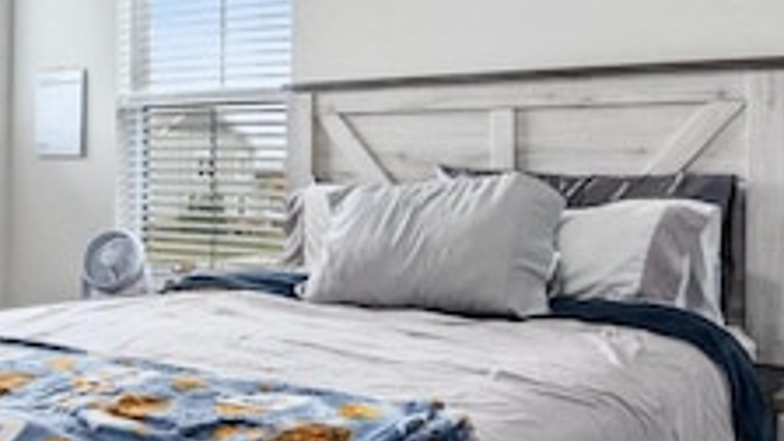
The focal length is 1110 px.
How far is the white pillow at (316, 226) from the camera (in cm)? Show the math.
Edges: (331, 183), (284, 266)
Real size: about 29.4 cm
Apparent size = sqrt((331 - 284)^2 + (266 - 183)^2) = 95 px
Distance from the camera = focal length * real size / apparent size = 1110 * 29.4 / 95 = 343.5 cm
